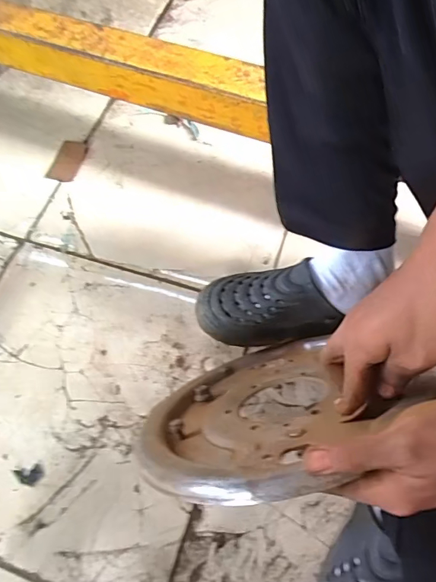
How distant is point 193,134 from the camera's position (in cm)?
76.5

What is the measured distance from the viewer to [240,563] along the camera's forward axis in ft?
1.604

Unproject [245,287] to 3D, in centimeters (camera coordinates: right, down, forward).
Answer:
(3.6, -0.5, 56.3)

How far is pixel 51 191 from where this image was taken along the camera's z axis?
0.729m

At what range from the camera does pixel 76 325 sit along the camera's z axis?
615 millimetres

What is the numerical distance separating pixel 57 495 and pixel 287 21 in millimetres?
562

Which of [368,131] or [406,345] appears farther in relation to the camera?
[368,131]

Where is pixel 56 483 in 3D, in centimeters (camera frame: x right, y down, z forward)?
(-19.6, 23.4, 52.3)

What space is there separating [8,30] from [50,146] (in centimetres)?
17.7

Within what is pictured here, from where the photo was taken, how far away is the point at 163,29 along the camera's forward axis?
2.894 ft

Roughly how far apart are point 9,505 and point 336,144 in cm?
55.1

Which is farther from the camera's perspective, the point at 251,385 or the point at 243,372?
the point at 243,372

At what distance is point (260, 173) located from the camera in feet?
2.354

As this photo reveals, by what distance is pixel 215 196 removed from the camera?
28.10 inches

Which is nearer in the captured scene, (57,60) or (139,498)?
(139,498)

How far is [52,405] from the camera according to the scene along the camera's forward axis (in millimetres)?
566

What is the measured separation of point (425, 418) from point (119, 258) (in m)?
0.509

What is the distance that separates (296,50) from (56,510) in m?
0.557

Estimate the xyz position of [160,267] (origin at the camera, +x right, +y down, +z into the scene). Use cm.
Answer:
(-8.9, -3.7, 66.5)

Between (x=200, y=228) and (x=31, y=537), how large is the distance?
46.9 centimetres

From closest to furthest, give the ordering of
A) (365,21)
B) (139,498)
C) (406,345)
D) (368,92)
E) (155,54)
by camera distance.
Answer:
(406,345)
(365,21)
(368,92)
(139,498)
(155,54)

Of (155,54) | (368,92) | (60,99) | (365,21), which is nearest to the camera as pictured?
(365,21)

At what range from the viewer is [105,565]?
48.6 cm
